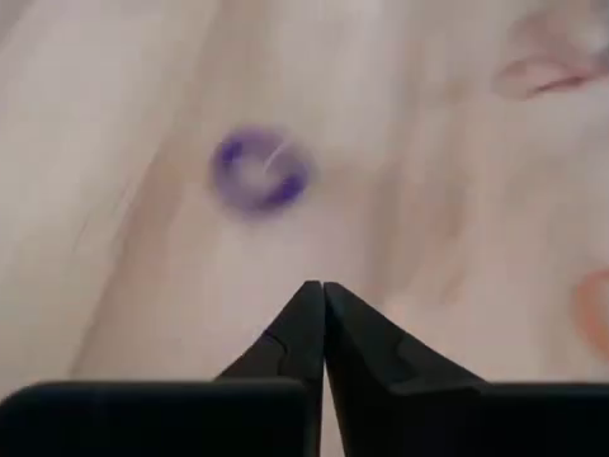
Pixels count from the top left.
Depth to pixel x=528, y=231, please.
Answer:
265 millimetres
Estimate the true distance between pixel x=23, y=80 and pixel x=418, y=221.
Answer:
253 millimetres
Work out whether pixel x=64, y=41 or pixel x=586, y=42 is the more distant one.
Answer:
pixel x=586, y=42
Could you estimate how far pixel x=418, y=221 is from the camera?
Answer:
251 millimetres
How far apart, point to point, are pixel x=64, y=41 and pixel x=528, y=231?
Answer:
322 millimetres
